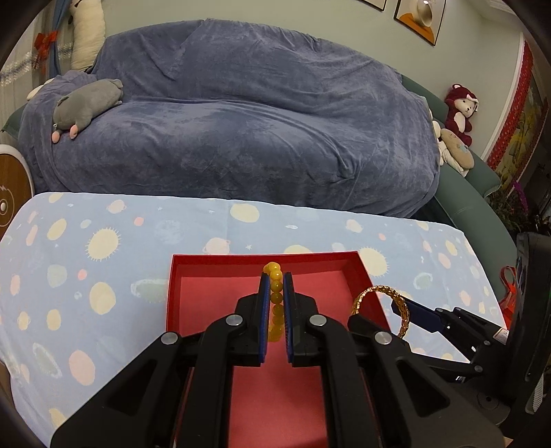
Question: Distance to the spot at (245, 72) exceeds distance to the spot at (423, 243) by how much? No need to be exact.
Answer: ~0.45m

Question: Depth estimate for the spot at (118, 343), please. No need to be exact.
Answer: ~0.16m

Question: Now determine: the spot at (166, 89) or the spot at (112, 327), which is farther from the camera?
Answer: The spot at (166, 89)

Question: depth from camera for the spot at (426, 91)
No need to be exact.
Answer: ~1.18m

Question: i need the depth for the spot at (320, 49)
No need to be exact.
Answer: ~0.96m

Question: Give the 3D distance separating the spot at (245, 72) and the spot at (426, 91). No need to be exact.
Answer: ~1.50m

